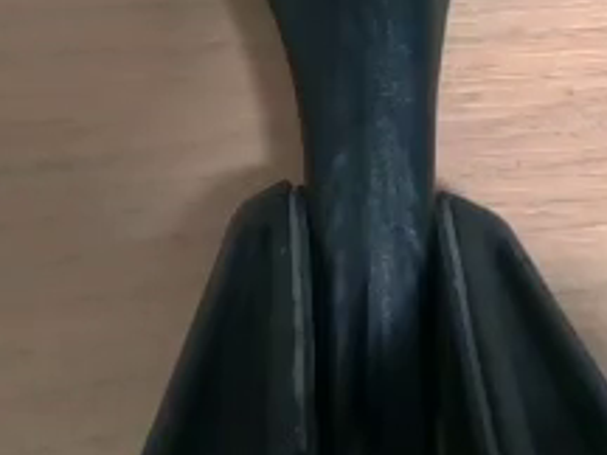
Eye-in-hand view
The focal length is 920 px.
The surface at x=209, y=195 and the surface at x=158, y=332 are 25 mm apart.
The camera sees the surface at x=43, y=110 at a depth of 163 mm.
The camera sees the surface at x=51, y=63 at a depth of 167 mm.
